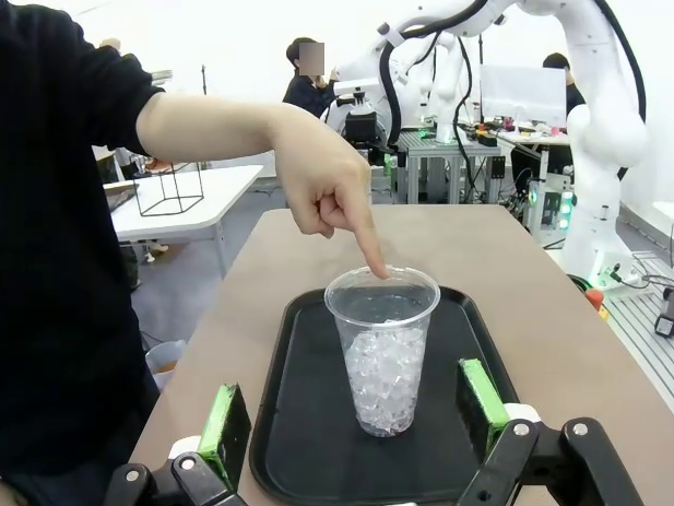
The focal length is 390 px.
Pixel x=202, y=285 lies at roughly 2.429 meters from the camera.
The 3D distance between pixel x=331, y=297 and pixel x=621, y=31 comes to 0.740 meters.
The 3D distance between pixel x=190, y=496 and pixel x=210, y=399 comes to 0.364 meters.
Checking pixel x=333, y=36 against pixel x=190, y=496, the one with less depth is pixel x=190, y=496.
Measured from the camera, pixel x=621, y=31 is 0.518 meters away.
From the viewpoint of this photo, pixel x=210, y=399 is 0.407 meters away.
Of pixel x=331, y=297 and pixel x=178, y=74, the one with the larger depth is pixel x=178, y=74.
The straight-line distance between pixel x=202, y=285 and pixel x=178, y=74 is 2.557 meters.
